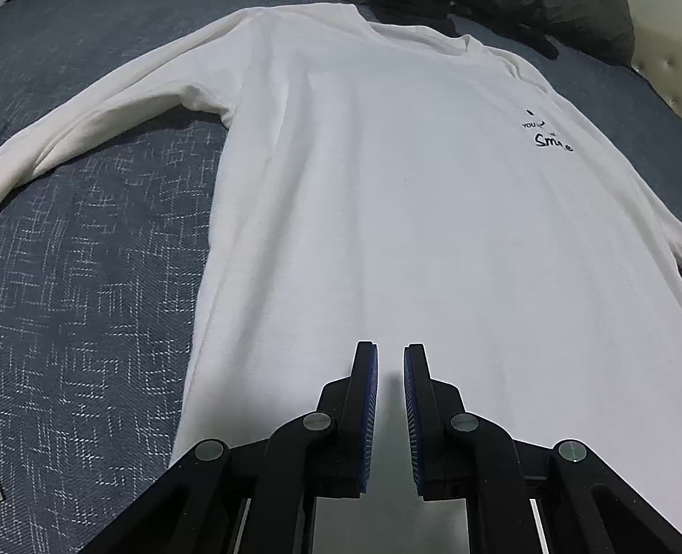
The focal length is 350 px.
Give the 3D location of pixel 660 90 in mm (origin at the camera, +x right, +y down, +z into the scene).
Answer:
(928, -558, 614)

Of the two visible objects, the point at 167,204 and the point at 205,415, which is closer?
the point at 205,415

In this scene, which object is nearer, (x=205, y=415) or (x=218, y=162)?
(x=205, y=415)

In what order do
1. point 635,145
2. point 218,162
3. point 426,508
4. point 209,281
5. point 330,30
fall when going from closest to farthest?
point 426,508 → point 209,281 → point 218,162 → point 330,30 → point 635,145

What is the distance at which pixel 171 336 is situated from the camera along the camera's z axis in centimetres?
13.9

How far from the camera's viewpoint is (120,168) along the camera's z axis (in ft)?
0.571

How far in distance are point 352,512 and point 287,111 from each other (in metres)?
0.219

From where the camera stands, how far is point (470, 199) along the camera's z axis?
209 mm

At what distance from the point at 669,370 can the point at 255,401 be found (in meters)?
0.273

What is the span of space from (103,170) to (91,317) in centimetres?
9.4

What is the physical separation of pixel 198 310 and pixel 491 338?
0.444ft

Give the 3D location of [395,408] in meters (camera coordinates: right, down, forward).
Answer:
(0.021, 0.053, 0.134)

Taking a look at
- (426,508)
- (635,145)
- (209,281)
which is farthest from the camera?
(635,145)

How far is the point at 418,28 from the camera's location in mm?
367

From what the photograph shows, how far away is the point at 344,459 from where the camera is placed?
0.236 feet

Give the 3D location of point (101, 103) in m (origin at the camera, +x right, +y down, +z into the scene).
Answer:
(-0.174, -0.116, 0.185)

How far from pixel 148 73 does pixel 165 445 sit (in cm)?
26.0

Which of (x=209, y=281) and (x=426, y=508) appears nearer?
(x=426, y=508)

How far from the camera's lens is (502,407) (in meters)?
0.143

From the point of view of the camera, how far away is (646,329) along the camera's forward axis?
184 mm

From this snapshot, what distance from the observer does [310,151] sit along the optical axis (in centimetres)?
19.5

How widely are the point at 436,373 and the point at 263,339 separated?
7.4cm

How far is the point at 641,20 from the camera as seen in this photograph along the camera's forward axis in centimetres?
56.4
